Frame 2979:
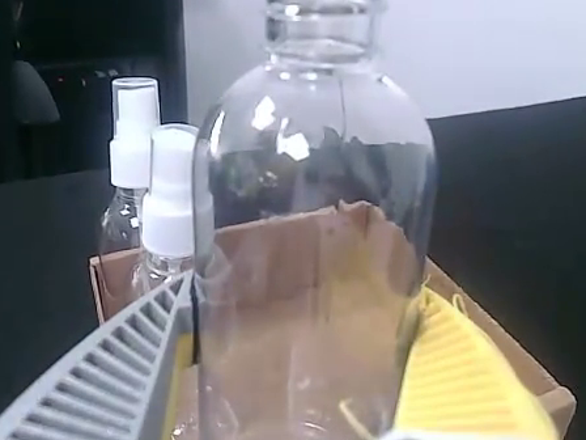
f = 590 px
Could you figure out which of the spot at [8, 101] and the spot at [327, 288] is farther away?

spot at [8, 101]

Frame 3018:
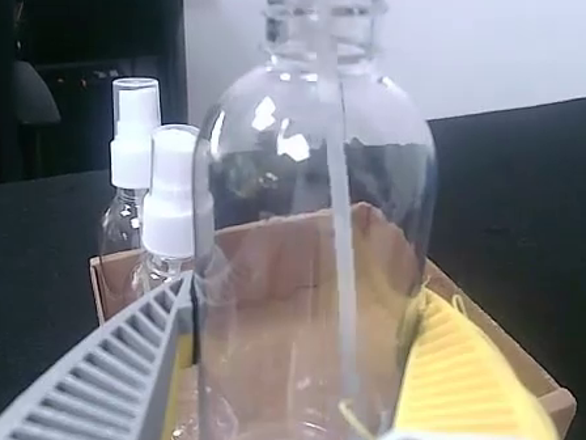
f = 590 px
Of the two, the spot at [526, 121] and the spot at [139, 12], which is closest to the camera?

spot at [526, 121]

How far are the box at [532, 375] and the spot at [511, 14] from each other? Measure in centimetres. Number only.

75.8

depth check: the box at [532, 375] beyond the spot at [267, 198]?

Yes.

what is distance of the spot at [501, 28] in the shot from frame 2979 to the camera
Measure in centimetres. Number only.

88.9

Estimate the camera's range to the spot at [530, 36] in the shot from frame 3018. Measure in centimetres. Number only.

85.7

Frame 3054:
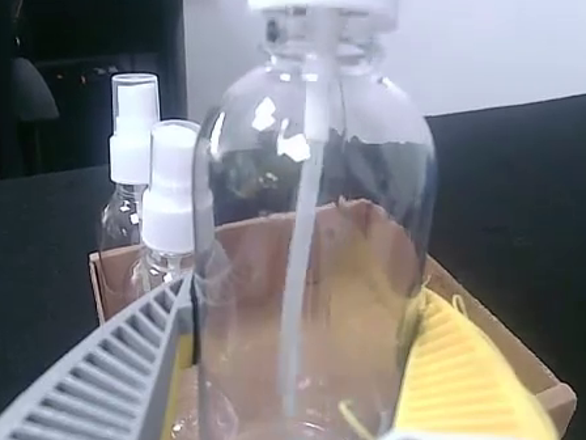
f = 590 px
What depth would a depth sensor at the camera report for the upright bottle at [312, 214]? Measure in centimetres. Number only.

9.2

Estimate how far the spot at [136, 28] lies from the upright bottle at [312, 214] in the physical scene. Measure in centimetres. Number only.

158.4

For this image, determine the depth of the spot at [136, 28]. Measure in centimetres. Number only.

153.4

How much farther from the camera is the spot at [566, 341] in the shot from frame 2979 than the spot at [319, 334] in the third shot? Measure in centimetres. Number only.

25.0

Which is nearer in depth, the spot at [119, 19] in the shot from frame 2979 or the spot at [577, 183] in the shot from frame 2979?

spot at [577, 183] in the shot from frame 2979

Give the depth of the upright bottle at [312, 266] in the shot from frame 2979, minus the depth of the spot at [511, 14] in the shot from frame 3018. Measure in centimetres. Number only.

-77.2

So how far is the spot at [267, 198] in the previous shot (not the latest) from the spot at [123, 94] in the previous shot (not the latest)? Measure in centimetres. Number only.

14.7

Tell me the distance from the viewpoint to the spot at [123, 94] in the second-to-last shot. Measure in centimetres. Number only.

22.2

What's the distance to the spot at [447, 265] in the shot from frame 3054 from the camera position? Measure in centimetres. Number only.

40.5

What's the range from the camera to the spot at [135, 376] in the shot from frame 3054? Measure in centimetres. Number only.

9.5

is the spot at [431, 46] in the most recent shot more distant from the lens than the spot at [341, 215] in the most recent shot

Yes.

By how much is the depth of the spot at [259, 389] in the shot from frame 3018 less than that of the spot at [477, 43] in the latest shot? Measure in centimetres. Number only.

82.0

